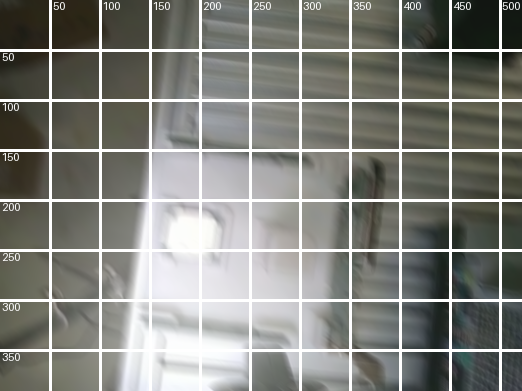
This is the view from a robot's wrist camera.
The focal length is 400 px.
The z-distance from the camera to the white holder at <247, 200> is thirty-nine centimetres.
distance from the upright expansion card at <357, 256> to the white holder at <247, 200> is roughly twelve centimetres
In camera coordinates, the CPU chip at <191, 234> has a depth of thirty-seven centimetres.
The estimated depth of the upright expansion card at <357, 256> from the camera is thirty-two centimetres.
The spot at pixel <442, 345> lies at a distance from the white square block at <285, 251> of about twenty-four centimetres.
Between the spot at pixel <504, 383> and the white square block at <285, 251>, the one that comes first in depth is the white square block at <285, 251>.
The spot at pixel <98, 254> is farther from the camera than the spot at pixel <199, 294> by eighty-one centimetres.
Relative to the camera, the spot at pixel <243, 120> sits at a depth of forty-one centimetres.
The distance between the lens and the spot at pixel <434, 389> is thirty-eight centimetres.
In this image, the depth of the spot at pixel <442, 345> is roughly thirty-eight centimetres.
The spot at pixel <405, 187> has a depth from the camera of forty-two centimetres.
